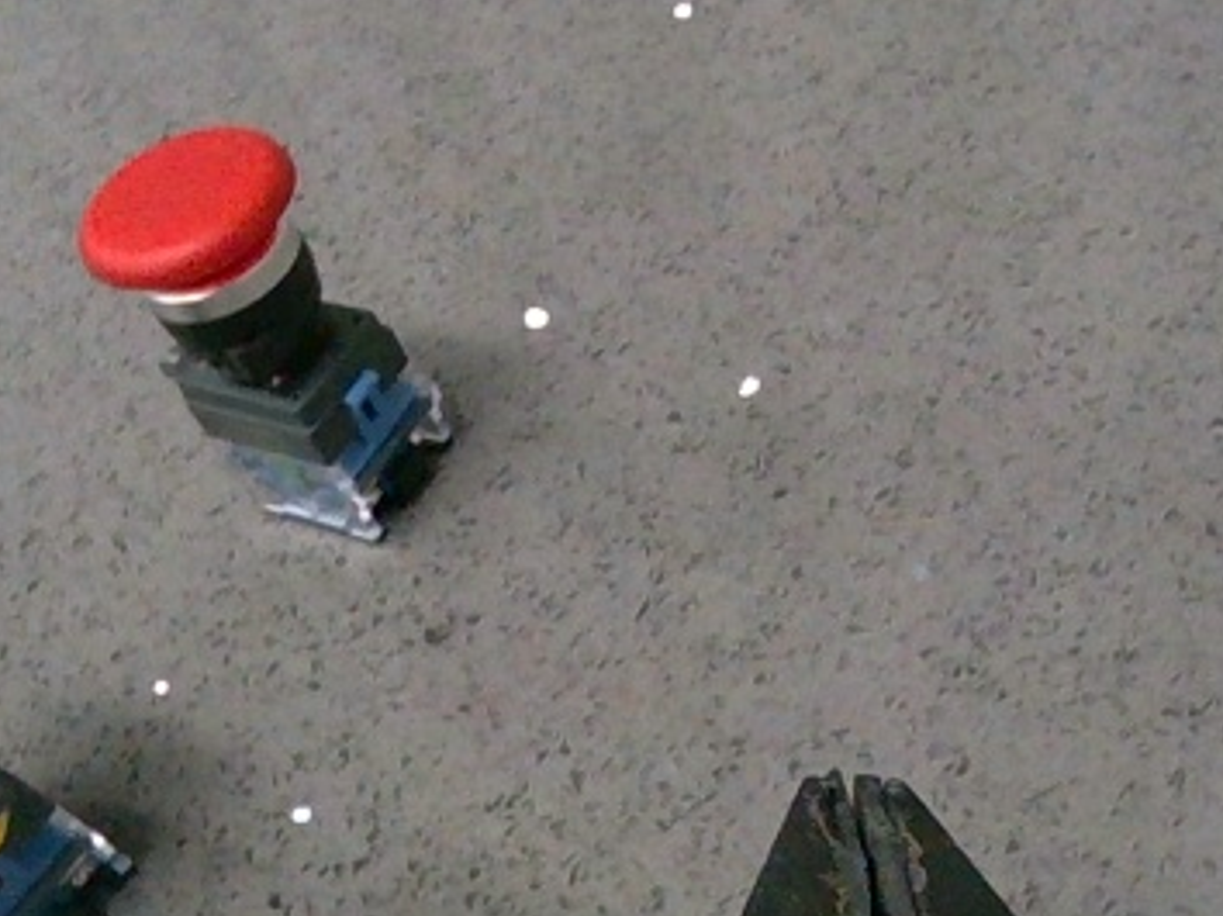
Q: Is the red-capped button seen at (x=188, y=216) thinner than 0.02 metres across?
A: nope
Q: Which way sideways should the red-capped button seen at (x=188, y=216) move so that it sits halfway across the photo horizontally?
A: right
